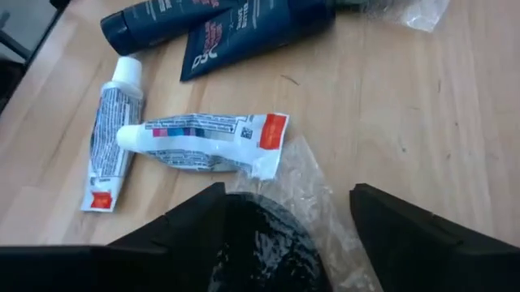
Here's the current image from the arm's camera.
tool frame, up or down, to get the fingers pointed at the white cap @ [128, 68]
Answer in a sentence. The gripper should go up.
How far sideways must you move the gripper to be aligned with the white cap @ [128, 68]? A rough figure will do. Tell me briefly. Looks like 4 inches left.
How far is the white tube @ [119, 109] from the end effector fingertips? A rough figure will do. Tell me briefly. About 5 inches from the white tube @ [119, 109].
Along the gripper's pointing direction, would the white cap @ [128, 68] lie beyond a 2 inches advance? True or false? True
